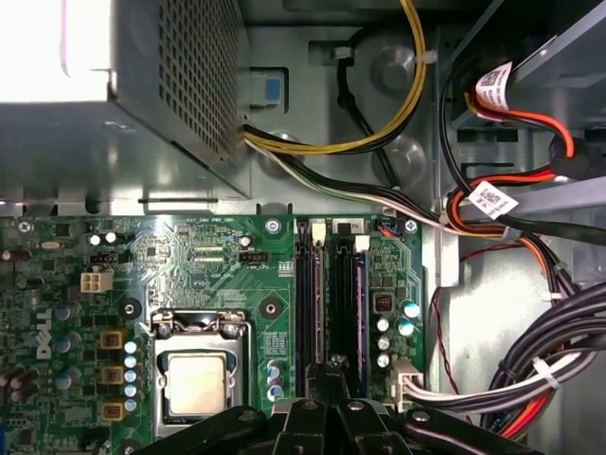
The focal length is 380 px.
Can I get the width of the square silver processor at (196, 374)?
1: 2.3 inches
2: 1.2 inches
2: 1.2 inches
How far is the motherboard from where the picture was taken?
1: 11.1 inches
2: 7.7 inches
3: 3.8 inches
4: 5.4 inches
2: 7.7 inches
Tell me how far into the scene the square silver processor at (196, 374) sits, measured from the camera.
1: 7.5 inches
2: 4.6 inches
1: 7.5 inches
